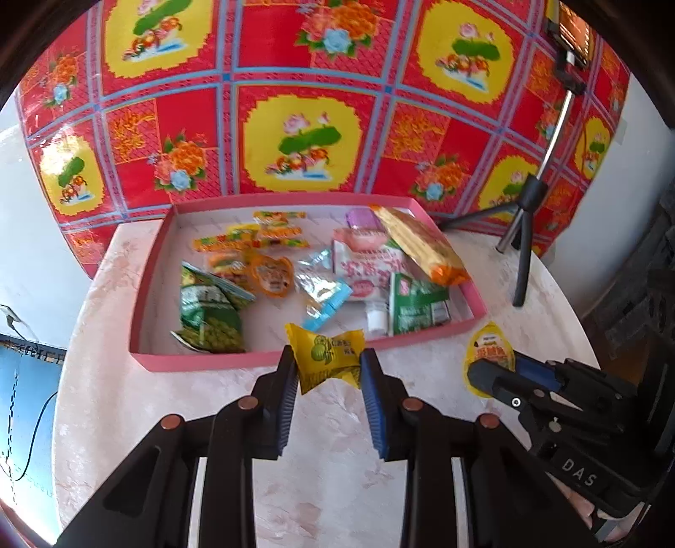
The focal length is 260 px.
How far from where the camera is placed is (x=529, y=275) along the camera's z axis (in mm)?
291

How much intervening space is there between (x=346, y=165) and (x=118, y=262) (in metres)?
0.261

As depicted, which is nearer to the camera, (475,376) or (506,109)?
(475,376)

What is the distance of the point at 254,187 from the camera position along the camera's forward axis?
25.2cm

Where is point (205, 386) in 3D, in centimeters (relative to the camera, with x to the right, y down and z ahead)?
(-8.3, 6.9, 15.4)

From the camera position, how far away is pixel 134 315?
0.142 meters

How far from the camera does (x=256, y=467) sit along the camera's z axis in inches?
4.98

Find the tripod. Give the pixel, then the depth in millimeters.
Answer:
(523, 236), 233 millimeters

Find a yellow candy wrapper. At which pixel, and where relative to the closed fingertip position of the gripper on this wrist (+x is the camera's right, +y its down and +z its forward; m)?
(327, 354), offset (0.001, -0.006, -0.023)

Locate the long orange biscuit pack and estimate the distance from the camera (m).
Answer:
[422, 245], 0.187 m

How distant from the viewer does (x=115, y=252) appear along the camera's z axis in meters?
0.210

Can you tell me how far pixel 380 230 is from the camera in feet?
0.760

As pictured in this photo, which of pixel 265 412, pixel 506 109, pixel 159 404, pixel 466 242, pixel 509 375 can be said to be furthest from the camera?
pixel 466 242

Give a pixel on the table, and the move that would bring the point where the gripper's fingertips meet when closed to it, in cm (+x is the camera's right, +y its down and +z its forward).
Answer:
[338,443], offset (0.8, 6.6, 1.4)

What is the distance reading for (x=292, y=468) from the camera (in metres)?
0.130

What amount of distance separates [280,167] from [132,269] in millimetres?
182

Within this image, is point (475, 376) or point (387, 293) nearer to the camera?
point (475, 376)

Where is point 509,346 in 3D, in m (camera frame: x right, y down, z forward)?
(0.119, 0.039, 0.133)

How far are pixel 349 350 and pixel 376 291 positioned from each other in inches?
3.94

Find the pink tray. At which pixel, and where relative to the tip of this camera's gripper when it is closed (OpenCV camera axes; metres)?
(270, 361), offset (-0.036, 0.013, 0.029)

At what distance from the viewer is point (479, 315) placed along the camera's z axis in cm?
18.8

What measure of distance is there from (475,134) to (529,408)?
273 mm
